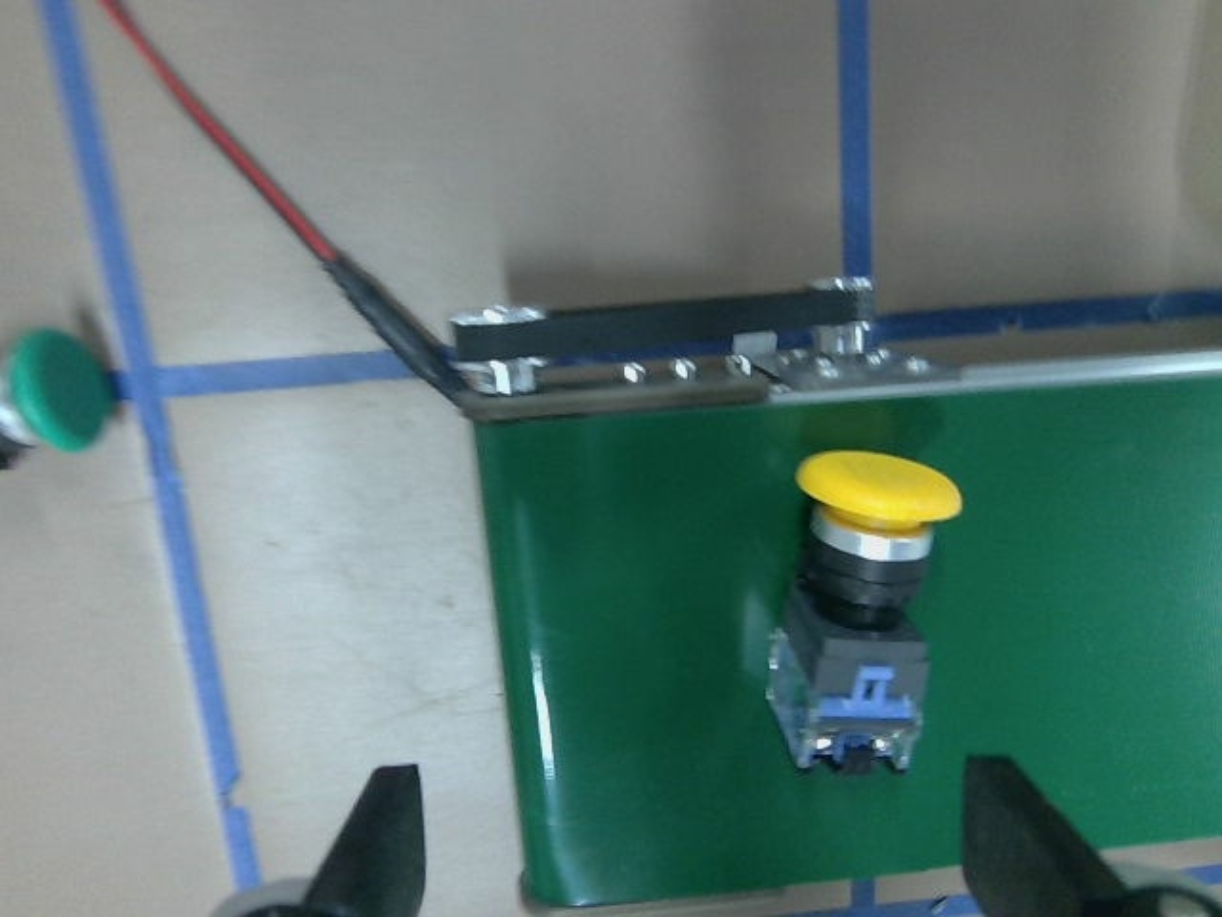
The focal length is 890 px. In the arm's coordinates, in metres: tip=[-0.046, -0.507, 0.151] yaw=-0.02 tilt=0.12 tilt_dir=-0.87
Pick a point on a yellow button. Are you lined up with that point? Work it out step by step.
Yellow button: at (875, 491)
Where the gripper would land: (639, 608)
Offset right in the image ≈ 0.058 m
Offset up in the image ≈ 0.035 m
Image right, in the arm's axes = (cos(yaw), sin(yaw)) = (cos(-0.02), sin(-0.02)) = (1.000, -0.020)
Image up, in the arm's axes = (-sin(yaw), cos(yaw)) = (0.020, 1.000)
Move = offset right * image right + offset up * image up = 0.058 * (1.000, -0.020) + 0.035 * (0.020, 1.000) = (0.059, 0.034) m
Goal = tip + move = (-0.046, -0.507) + (0.059, 0.034) = (0.013, -0.473) m
Length of the move = sqrt(0.059^2 + 0.034^2) = 0.068 m
Lined up (within 0.02 m)? 0.068 >= 0.02, so no
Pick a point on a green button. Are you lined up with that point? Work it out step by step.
Green button: at (62, 392)
Where the gripper would land: (639, 608)
Offset right in the image ≈ -0.169 m
Offset up in the image ≈ 0.060 m
Image right, in the arm's axes = (cos(yaw), sin(yaw)) = (cos(-0.02), sin(-0.02)) = (1.000, -0.020)
Image up, in the arm's axes = (-sin(yaw), cos(yaw)) = (0.020, 1.000)
Move = offset right * image right + offset up * image up = -0.169 * (1.000, -0.020) + 0.060 * (0.020, 1.000) = (-0.168, 0.063) m
Goal = tip + move = (-0.046, -0.507) + (-0.168, 0.063) = (-0.214, -0.444) m
Length of the move = sqrt((-0.168)^2 + 0.063^2) = 0.179 m
Lined up (within 0.02 m)? 0.179 >= 0.02, so no
